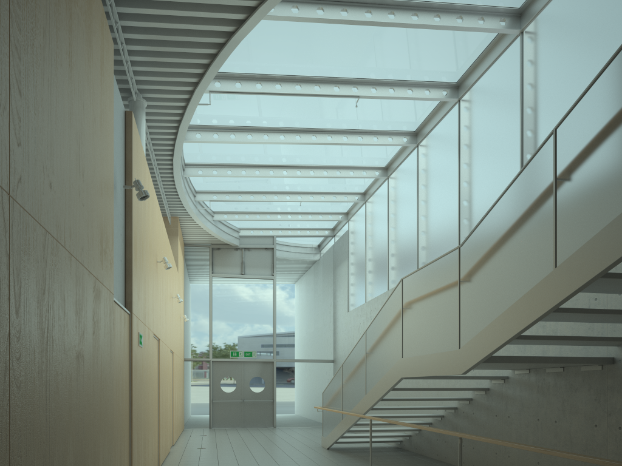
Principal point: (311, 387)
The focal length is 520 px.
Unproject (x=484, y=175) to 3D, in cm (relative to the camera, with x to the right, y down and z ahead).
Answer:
(255, -312, 758)

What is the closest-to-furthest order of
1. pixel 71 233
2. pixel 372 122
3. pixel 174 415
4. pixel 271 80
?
pixel 71 233 < pixel 271 80 < pixel 372 122 < pixel 174 415

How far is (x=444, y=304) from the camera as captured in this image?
5319 mm

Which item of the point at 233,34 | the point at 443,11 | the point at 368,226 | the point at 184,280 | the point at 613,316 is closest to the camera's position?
the point at 613,316

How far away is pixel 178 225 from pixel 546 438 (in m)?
10.4

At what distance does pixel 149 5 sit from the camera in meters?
5.39

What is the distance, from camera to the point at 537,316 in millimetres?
3787

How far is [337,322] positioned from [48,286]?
1391 cm

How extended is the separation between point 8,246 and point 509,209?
363 centimetres

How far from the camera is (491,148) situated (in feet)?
24.2

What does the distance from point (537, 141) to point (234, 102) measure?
15.7 feet

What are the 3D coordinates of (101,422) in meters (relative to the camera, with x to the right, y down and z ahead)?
(-1.53, 0.25, 3.78)

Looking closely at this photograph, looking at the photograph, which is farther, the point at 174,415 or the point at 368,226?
the point at 368,226

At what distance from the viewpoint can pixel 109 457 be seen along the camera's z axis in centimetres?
405

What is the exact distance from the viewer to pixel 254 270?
16263 mm

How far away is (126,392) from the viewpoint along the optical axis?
16.7 ft

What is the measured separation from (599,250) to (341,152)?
28.2 ft

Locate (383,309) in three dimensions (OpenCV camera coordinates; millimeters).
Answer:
(1013, -1092, 7203)

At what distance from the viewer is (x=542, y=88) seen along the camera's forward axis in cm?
625

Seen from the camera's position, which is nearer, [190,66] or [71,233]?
[71,233]

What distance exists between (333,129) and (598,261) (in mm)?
7668

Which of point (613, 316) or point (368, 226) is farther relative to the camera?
point (368, 226)

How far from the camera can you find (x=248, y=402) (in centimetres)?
1622
